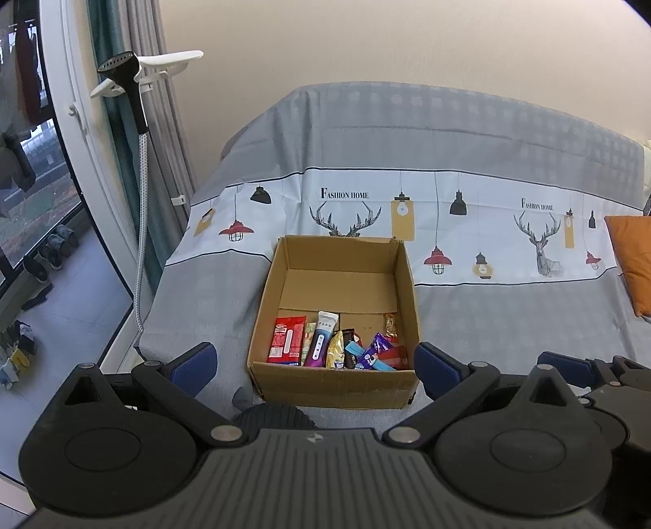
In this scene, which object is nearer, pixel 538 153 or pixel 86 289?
pixel 538 153

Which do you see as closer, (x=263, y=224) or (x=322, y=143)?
(x=263, y=224)

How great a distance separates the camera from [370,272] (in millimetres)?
739

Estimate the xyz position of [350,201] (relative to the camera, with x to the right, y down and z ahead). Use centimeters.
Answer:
(8.4, -19.3, 79.5)

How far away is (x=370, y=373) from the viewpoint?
44.6 centimetres

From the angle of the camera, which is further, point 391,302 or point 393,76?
point 393,76

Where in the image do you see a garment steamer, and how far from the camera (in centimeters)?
(134, 94), 60.6 centimeters

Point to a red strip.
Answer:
(393, 355)

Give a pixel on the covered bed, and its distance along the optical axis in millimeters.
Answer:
(488, 318), 645 millimeters

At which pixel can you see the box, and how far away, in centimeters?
(334,383), 46.7 centimeters

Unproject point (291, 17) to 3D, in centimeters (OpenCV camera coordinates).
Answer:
(-8.8, -81.8, 70.9)

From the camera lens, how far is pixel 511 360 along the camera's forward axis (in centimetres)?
54.9

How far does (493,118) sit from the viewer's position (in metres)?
0.71

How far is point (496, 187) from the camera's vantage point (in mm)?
753

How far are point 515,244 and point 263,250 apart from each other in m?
0.70

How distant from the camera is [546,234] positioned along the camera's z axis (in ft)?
2.44

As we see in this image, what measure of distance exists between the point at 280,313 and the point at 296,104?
59.2cm

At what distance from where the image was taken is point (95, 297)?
146.6 cm

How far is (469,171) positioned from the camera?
0.75 metres

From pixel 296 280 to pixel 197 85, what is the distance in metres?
0.83

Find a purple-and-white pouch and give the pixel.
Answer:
(322, 340)

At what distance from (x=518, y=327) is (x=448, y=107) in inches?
24.86

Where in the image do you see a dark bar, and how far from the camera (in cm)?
(348, 337), 58.5 cm
